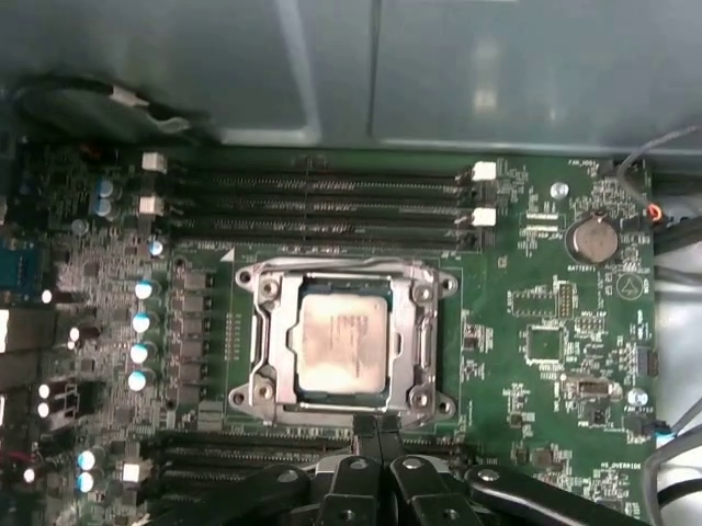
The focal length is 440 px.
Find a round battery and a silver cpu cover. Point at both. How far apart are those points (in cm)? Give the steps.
Round battery: at (592, 236), depth ~ 19.6 cm
Silver cpu cover: at (416, 341), depth ~ 19.4 cm
Offset across the image ~ 9.4 cm
Depth offset = 19.6 - 19.4 = 0.2 cm
Straight-line distance = sqrt(offset across the image**2 + depth offset**2) = sqrt(9.4**2 + 0.2**2) = 9.4 cm
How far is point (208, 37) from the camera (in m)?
0.132
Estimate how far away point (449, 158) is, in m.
0.205
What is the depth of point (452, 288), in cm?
20.1
